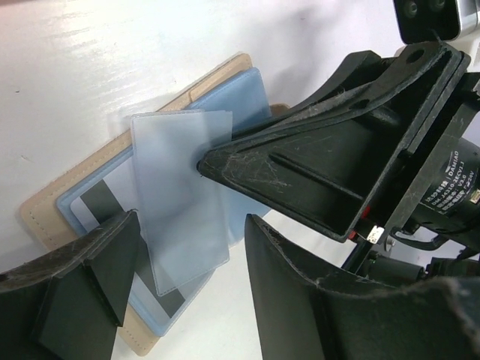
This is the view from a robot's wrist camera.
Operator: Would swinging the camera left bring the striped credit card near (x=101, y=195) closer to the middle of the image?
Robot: yes
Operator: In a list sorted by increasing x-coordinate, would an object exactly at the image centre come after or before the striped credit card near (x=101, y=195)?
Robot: after
